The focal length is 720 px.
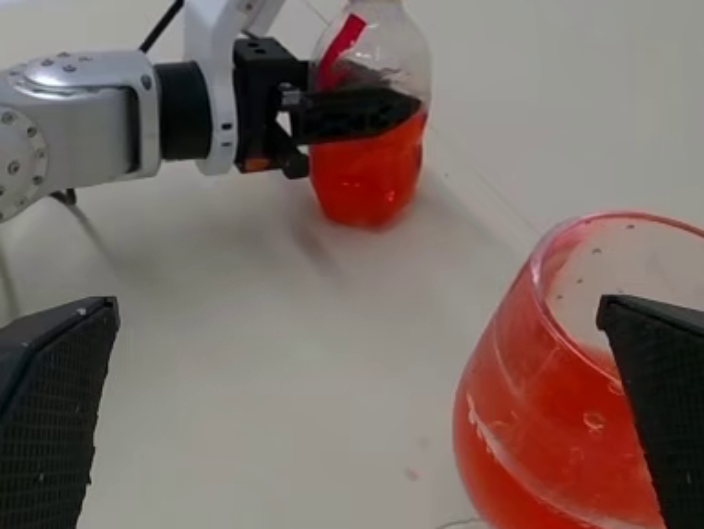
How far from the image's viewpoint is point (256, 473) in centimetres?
30.5

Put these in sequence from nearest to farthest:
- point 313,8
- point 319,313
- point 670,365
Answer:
point 670,365
point 319,313
point 313,8

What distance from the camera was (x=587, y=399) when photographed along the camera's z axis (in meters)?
0.146

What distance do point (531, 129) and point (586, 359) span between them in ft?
1.319

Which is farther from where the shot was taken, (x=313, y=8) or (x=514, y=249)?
(x=313, y=8)

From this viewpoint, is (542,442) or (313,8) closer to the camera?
(542,442)

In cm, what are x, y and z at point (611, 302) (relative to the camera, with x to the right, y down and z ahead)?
(3.8, 0.6, 11.0)

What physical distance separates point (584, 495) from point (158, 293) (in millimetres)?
263

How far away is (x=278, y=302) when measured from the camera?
14.82 inches

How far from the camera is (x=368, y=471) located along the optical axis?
313 mm

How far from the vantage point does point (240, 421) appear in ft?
1.058

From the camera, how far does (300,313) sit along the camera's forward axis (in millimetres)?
373

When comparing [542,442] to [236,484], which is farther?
[236,484]

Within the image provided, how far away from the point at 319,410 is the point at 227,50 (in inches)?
6.76

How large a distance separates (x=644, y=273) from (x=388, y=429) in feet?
0.571

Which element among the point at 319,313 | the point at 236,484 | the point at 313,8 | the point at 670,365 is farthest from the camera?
the point at 313,8

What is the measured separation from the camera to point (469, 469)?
186mm

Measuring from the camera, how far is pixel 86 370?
0.294 feet

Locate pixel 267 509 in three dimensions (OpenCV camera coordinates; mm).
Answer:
(-35, 100, 294)

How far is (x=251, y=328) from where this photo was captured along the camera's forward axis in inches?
14.24

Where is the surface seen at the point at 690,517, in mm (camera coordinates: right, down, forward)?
(39, 29, 88)

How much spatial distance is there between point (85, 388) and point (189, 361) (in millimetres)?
260

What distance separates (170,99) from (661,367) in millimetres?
280
